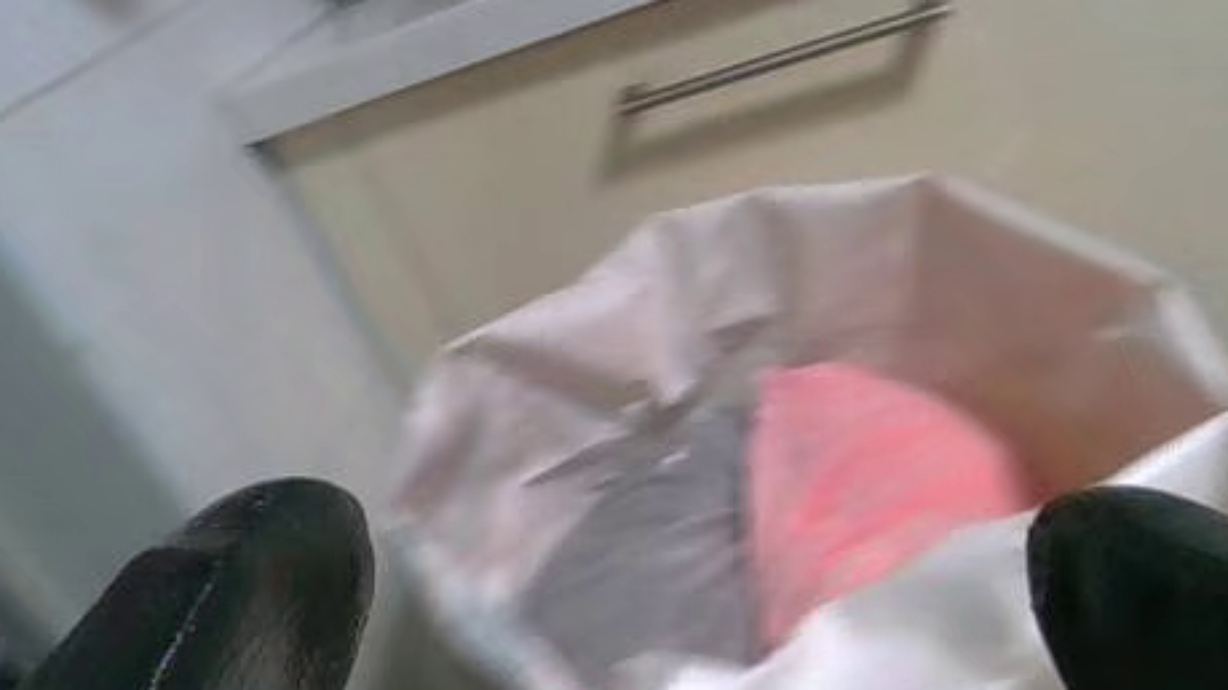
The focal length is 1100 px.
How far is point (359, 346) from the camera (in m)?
0.78
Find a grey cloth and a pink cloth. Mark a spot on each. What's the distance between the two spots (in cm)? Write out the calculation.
Grey cloth: pixel (648, 576), depth ≈ 56.8 cm
Pink cloth: pixel (868, 469), depth ≈ 56.9 cm
Difference across the image ≈ 12.7 cm
Depth difference = 56.9 - 56.8 = 0.1 cm
Total distance = √(difference across the image² + depth difference²) = √(12.7² + 0.1²) = 12.7 cm
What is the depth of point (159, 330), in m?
0.59
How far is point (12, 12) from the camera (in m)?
0.53
